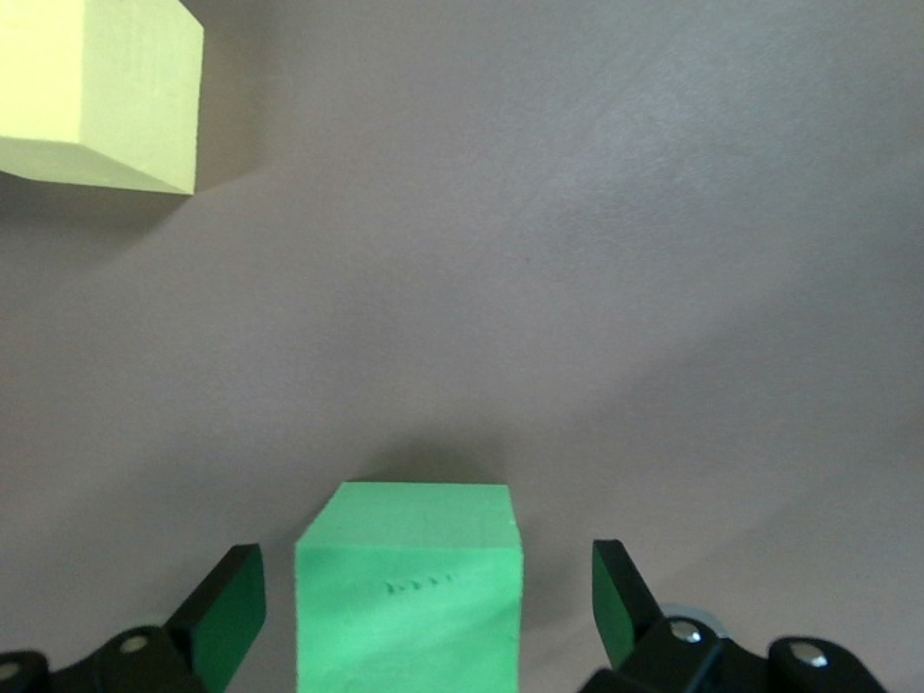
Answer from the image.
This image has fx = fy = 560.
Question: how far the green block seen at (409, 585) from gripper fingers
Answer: 0.6 in.

